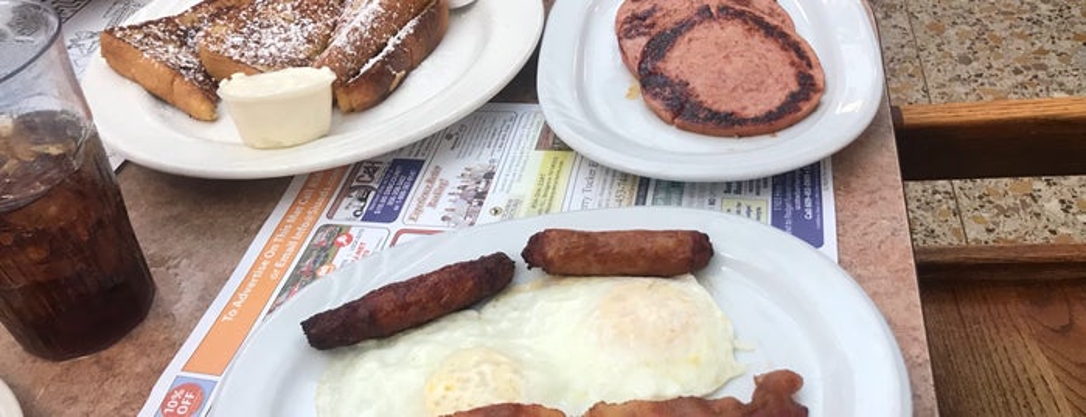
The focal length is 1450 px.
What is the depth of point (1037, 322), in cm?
75.7
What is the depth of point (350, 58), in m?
0.760
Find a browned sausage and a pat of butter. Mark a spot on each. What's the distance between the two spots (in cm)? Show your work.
Browned sausage: pixel (409, 302), depth ≈ 58.7 cm
Pat of butter: pixel (280, 106), depth ≈ 69.4 cm
Gap across the image ≈ 11.3 cm
Depth gap = 69.4 - 58.7 = 10.7 cm
Straight-line distance = sqrt(gap across the image^2 + depth gap^2) = sqrt(11.3^2 + 10.7^2) = 15.6 cm
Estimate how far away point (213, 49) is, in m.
0.770
